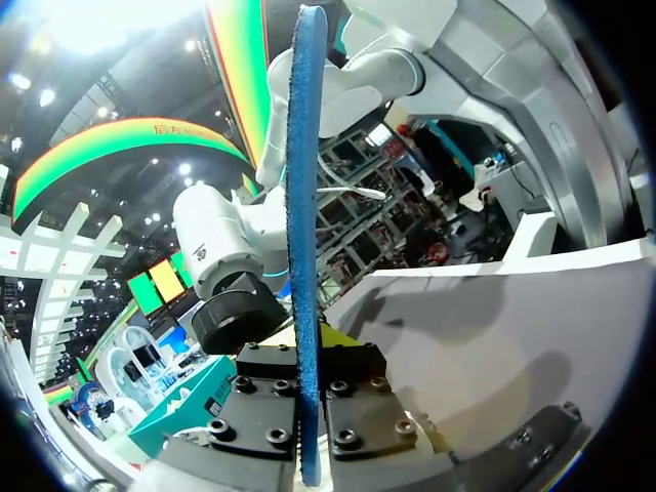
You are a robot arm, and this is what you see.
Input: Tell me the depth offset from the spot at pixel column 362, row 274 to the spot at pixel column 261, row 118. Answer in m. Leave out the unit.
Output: 2.01
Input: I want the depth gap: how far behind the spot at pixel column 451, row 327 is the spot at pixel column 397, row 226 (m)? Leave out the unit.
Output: 2.28
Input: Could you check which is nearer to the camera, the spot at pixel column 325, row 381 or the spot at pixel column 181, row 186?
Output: spot at pixel column 325, row 381
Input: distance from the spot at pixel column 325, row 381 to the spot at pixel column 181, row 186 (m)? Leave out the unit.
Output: 5.87
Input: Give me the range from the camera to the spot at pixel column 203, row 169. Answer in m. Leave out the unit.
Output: 4.63
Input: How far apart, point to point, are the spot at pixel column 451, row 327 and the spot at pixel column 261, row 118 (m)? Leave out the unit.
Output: 5.37
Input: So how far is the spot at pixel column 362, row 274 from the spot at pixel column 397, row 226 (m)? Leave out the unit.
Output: 0.76
